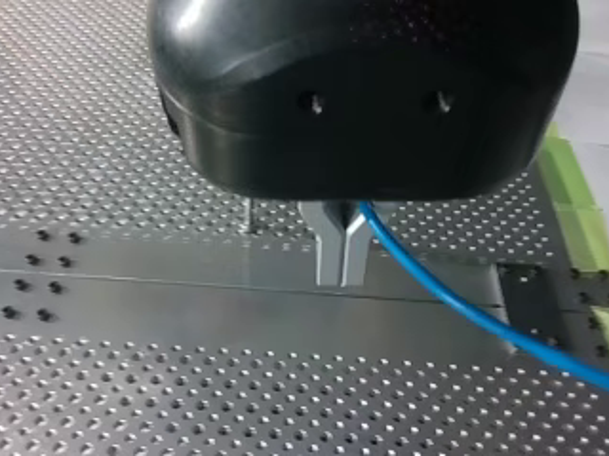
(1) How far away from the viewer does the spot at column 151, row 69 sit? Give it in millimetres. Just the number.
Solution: 767
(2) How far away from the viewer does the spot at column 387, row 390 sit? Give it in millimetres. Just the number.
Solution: 481
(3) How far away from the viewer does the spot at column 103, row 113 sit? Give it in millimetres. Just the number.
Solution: 700
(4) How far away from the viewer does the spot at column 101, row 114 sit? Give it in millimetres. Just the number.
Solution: 696
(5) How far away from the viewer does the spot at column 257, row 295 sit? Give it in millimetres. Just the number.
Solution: 536
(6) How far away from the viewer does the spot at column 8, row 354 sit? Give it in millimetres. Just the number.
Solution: 475
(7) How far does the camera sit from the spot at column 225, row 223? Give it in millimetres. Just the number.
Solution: 595
